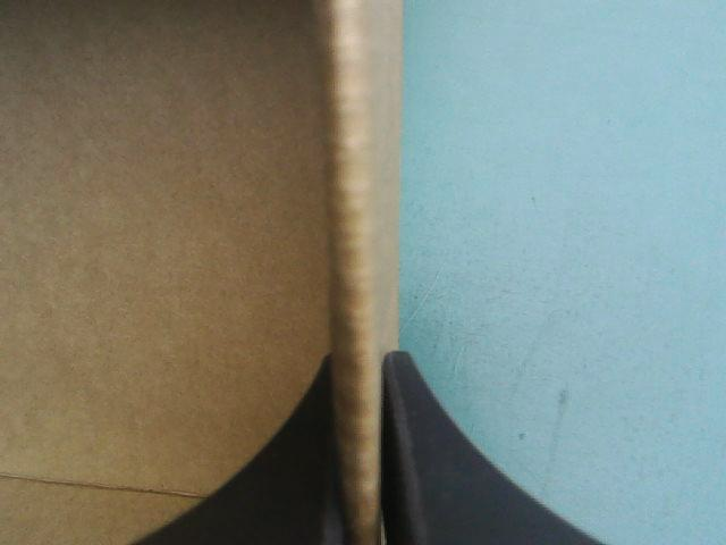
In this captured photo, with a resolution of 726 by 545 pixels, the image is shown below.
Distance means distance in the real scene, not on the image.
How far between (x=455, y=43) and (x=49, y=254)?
40.0 cm

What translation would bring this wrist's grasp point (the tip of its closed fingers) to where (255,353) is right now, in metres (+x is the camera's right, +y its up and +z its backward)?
(-0.034, -0.001, -0.049)

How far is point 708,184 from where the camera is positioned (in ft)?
1.361

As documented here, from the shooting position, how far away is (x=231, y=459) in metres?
0.181

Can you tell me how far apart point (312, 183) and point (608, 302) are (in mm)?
308

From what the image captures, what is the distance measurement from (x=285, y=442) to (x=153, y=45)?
11.6 cm

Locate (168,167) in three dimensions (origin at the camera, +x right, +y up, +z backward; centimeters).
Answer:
(-5.5, 2.2, -15.9)

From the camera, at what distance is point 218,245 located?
0.164 metres

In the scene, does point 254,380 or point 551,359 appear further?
point 551,359

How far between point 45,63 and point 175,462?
12.7 centimetres

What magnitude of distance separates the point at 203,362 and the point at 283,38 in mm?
99

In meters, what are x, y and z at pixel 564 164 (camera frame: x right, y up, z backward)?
(0.156, 0.063, -0.434)

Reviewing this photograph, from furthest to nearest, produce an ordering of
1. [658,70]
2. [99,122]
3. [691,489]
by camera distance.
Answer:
[658,70] → [691,489] → [99,122]

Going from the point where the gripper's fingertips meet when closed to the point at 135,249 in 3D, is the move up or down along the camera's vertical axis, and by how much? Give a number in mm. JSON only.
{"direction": "up", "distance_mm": 31}

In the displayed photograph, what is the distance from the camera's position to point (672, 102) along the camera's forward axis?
440mm

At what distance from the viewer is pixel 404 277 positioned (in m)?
0.421

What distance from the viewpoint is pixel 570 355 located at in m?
0.387

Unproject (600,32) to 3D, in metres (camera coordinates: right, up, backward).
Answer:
(0.198, 0.177, -0.468)

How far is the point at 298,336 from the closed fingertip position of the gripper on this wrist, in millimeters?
51

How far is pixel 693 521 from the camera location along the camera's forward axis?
13.58 inches

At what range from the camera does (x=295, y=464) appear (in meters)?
0.077

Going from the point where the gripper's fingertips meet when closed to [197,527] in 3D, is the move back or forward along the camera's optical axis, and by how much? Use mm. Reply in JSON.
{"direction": "back", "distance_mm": 61}

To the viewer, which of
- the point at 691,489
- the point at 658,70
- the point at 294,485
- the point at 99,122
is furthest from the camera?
the point at 658,70

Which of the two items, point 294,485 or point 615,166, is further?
point 615,166

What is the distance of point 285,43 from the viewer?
148 millimetres

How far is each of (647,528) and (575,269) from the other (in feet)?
0.553
